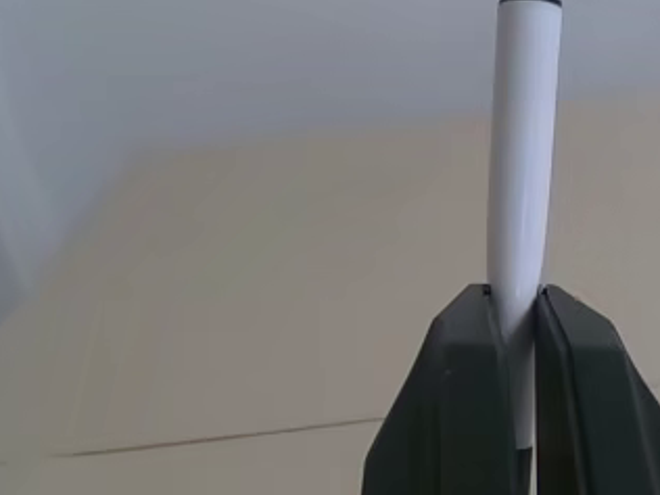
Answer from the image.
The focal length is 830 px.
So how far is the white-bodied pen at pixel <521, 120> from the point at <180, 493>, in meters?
~0.404 meters
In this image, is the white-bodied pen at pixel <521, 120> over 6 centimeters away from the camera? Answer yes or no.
yes
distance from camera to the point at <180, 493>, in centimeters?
~47.7 centimeters
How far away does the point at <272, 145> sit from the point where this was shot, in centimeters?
~104.4 centimeters
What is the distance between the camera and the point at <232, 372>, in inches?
~23.0 inches
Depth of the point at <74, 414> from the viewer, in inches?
~22.7 inches
